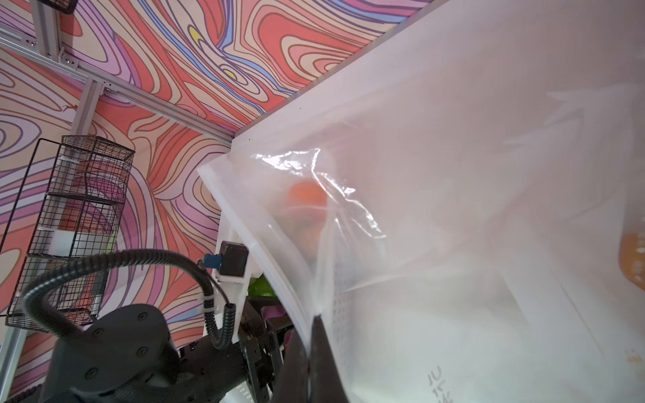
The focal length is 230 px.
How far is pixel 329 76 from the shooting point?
1.709 ft

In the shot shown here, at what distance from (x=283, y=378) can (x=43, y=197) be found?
0.752 metres

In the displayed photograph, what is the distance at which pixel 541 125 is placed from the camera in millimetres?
235

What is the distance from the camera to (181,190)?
73.1cm

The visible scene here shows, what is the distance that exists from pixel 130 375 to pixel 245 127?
0.731 meters

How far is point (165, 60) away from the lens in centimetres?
55.9

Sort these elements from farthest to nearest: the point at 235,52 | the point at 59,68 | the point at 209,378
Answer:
the point at 59,68, the point at 235,52, the point at 209,378

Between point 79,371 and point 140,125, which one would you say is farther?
point 140,125

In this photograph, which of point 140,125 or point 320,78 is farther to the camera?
point 140,125

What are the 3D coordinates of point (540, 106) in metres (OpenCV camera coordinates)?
(0.245, -0.094, 0.239)

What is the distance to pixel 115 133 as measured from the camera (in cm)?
63.1

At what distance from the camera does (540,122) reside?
0.236m

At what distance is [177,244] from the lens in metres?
0.704

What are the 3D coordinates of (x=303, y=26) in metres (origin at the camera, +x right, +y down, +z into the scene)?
(-0.012, -0.321, 0.444)

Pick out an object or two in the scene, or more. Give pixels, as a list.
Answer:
- zip-top bag (454, 175)

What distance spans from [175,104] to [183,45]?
25.2 cm

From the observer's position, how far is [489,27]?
0.956 feet

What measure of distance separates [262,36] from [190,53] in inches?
7.49
